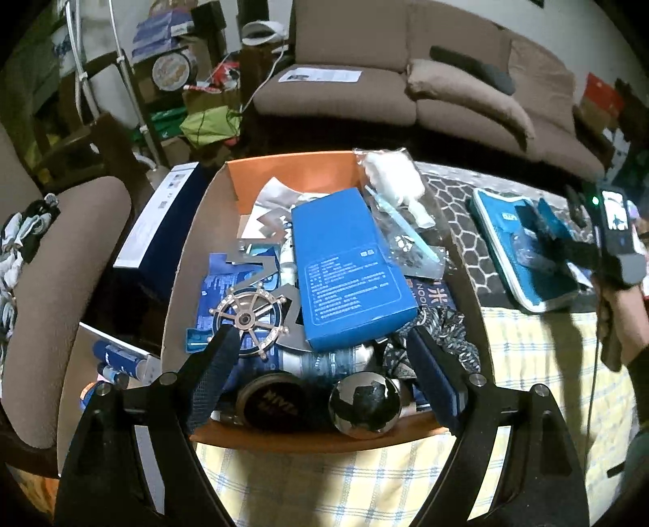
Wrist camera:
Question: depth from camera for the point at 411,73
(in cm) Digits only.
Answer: 69.1

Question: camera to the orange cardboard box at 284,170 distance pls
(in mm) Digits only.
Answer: 299

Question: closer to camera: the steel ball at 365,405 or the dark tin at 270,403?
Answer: steel ball

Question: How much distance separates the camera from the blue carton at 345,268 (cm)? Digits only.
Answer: 18.6

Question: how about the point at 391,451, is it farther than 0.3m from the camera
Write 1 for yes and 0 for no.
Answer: 0

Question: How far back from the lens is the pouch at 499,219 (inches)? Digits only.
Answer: 12.8

